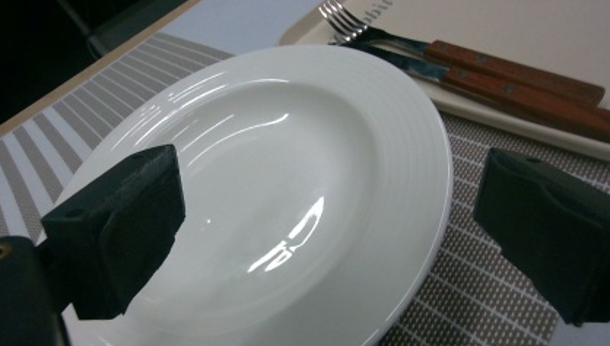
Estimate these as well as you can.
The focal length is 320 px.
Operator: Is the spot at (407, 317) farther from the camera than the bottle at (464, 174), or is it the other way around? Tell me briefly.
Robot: I don't see any bottle in this image.
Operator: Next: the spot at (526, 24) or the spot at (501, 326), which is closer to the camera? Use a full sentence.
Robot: Comparing how far the spot at (526, 24) and the spot at (501, 326) are from the camera, the nearer is the spot at (501, 326).
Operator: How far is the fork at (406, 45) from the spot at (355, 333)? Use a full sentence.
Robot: The direct distance between the fork at (406, 45) and the spot at (355, 333) works out to 7.8 inches.
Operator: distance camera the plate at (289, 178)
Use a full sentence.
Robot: The plate at (289, 178) lies at roughly 7.2 inches from the camera.
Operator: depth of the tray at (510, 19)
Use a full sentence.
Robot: The distance between the lens and the tray at (510, 19) is 8.7 inches.
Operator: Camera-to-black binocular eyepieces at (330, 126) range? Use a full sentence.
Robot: I don't see any black binocular eyepieces in this image.
